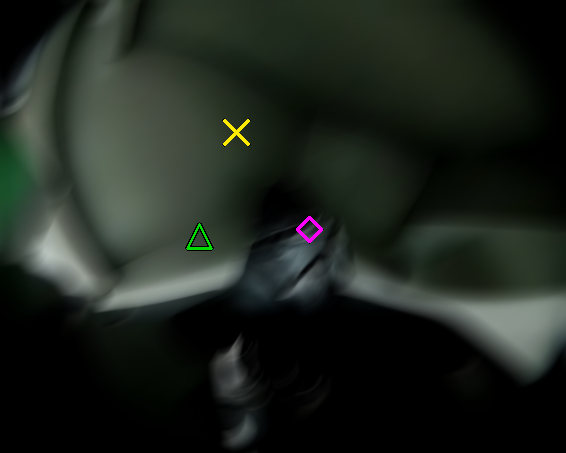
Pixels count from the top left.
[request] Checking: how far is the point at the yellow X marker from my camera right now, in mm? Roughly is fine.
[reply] 144 millimetres
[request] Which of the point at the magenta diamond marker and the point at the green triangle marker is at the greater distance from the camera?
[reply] the point at the green triangle marker
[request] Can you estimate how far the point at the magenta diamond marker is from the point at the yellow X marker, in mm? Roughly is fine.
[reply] 148 millimetres
